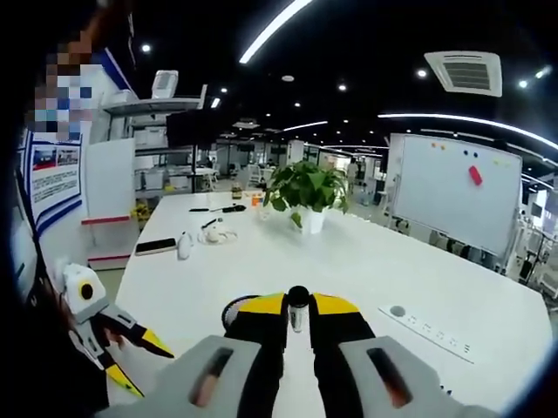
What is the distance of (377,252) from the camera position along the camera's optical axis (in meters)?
0.662

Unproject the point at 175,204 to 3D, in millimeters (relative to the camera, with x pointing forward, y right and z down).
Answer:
(1101, -815, -65)

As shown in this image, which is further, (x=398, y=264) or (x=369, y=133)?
(x=369, y=133)

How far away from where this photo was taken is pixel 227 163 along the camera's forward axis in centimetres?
488.4

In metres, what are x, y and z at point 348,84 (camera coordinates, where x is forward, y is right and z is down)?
(2.612, 1.012, -2.345)

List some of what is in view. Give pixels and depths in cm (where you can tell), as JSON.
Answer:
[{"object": "phone", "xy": [155, 246], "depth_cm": 50.0}, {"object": "whiteboard", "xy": [458, 192]}, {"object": "socket strip", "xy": [429, 331], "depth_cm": 25.4}]

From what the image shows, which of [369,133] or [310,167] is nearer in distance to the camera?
[310,167]

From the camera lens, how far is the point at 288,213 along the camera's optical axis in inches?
43.62

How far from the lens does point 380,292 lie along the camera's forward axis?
0.419 meters

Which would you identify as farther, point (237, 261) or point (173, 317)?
point (237, 261)

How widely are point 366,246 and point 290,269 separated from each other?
36.7cm

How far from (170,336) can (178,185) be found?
217.2 centimetres

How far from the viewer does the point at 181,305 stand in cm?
30.8

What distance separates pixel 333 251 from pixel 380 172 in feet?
16.183

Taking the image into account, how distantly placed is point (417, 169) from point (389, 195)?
2.550 m

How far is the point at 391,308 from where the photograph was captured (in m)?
0.351

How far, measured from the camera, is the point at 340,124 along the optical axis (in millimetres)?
4780

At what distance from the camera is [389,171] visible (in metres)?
4.768
